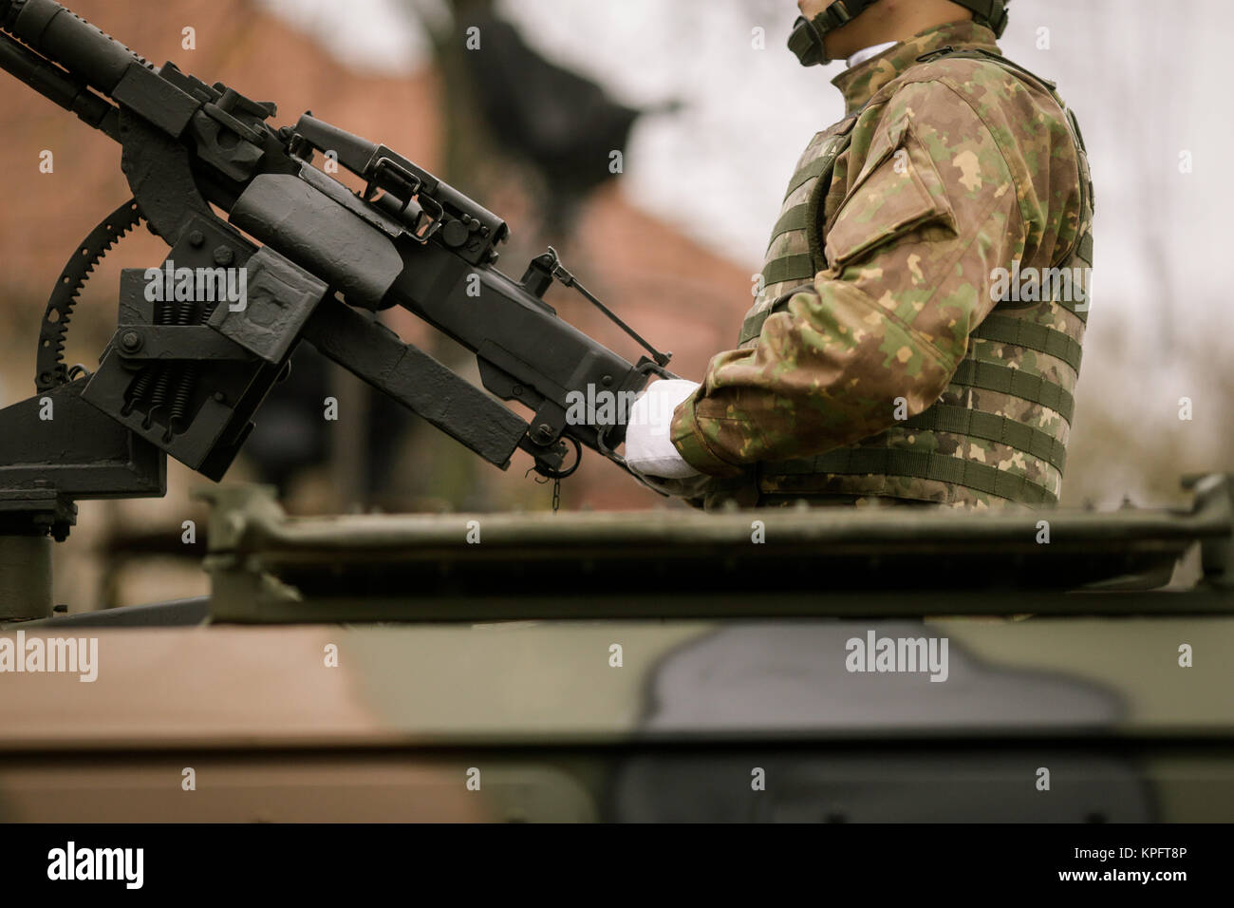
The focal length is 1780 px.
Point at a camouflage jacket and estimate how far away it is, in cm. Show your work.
Pixel: (909, 293)
Endpoints: (810, 493), (1013, 70)
Span in pixels = √((1013 - 810)² + (493 - 70)²) = 469 px
Actual span ≈ 48.1 cm
Distance = focal length × actual span / span in pixels = 1780 × 48.1 / 469 = 182.6 cm
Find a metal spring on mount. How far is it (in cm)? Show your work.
Pixel: (189, 369)
Endpoints: (169, 434), (196, 304)
Span in pixels = √((196 - 169)² + (434 - 304)²) = 133 px
Actual span ≈ 15.3 cm
Distance = focal length × actual span / span in pixels = 1780 × 15.3 / 133 = 204.8 cm
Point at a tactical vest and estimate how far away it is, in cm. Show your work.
Pixel: (981, 389)
Endpoints: (844, 122), (996, 501)
Span in pixels = √((996 - 844)² + (501 - 122)²) = 408 px
Actual span ≈ 44.4 cm
Distance = focal length × actual span / span in pixels = 1780 × 44.4 / 408 = 193.7 cm
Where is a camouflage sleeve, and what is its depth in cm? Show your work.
Pixel: (872, 293)
Endpoints: (732, 475), (991, 134)
Span in pixels = √((991 - 732)² + (475 - 134)²) = 428 px
Actual span ≈ 43.1 cm
Distance = focal length × actual span / span in pixels = 1780 × 43.1 / 428 = 179.2 cm
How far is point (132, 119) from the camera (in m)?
2.108
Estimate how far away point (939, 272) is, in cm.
177.1
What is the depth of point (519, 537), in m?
1.516
